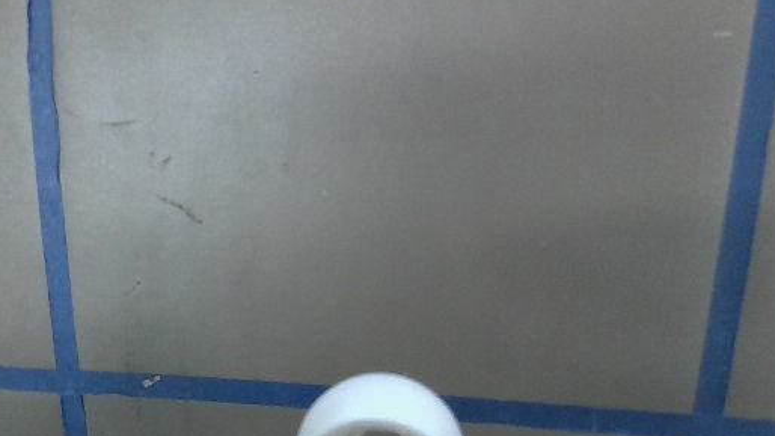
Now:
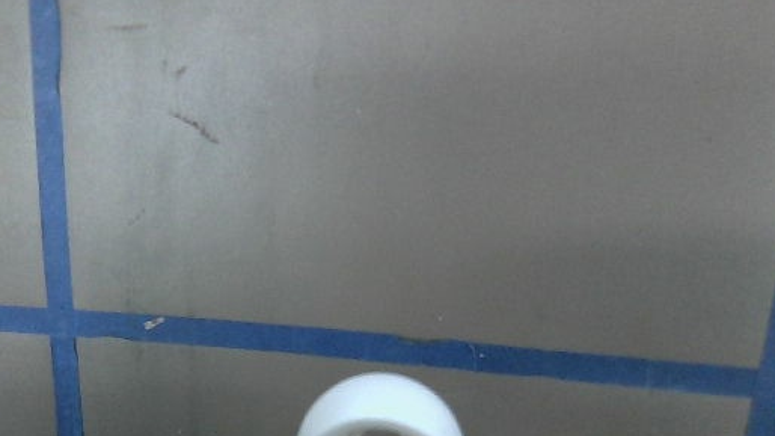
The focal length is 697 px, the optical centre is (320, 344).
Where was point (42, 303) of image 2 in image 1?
[52, 365]
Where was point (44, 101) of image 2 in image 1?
[46, 189]
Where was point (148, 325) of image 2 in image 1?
[146, 383]
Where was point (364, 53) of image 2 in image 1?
[327, 142]
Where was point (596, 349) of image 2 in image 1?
[545, 399]
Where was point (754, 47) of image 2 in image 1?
[675, 131]
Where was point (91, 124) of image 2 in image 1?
[89, 208]
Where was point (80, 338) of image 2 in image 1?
[86, 395]
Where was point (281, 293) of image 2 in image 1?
[263, 353]
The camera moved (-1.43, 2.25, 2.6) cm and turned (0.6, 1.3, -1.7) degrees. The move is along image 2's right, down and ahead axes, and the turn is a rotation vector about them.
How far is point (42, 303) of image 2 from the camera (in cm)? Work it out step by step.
Match in image 1: (52, 365)
Lens distortion: small
Without the rotation = (52, 365) rotated by (-0.6, -1.3, 1.7) degrees = (33, 364)
Shift in y = 364 - 303 = 61 px
Pixels from centre = 364 - 344 = 20 px
Depth = (focal length * move down - pixels from centre * move ahead) / shift = (697 * 2.25 - 20 * 2.6) / 61 = (1568.25 - 52) / 61 = 1516.25 / 61 = 24.9 cm
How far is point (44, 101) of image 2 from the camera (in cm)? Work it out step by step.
Match in image 1: (46, 189)
Lens distortion: small
Without the rotation = (46, 189) rotated by (-0.6, -1.3, 1.7) degrees = (33, 187)
Shift in y = 187 - 101 = 86 px
Pixels from centre = 187 - 344 = -157 px
Depth = (focal length * move down - pixels from centre * move ahead) / shift = (697 * 2.25 - (-157) * 2.6) / 86 = (1568.25 - (-408.2)) / 86 = 1976.45 / 86 = 23.0 cm
